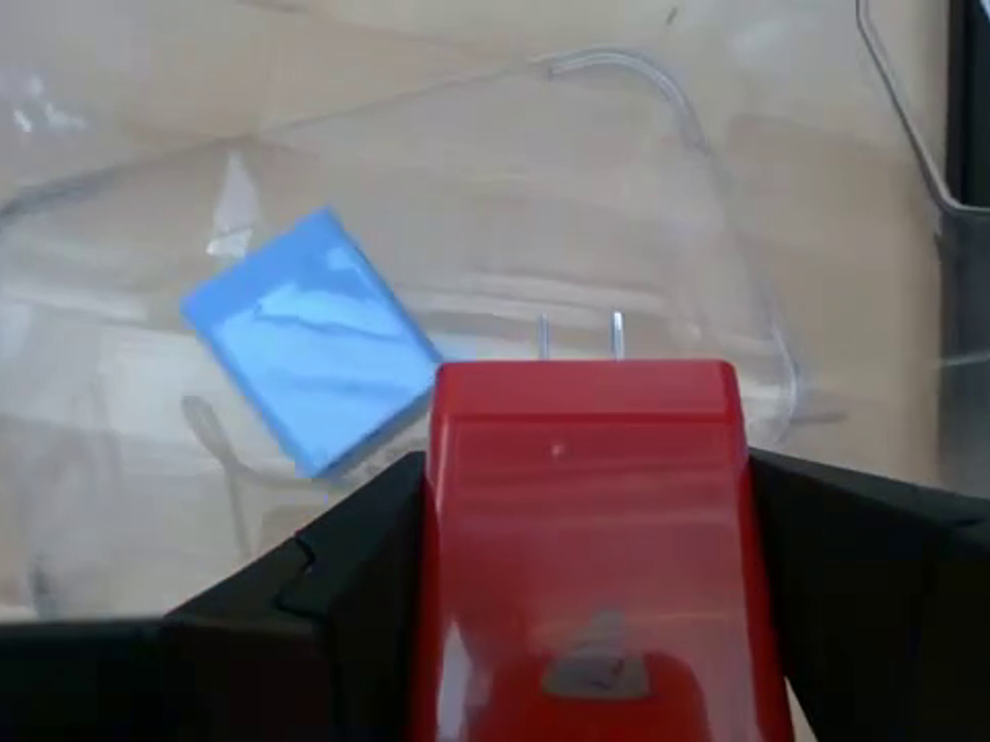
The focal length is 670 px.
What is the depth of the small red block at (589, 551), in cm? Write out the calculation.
True span: about 4.3 cm
Edge pixels: (423, 551), (760, 551)
Apparent span = 760 - 423 = 337 px
Distance from the camera = focal length * true span / apparent span = 670 * 4.3 / 337 = 8.5 cm
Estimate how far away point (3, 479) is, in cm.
18.0
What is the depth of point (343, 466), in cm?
16.8
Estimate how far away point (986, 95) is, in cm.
23.8
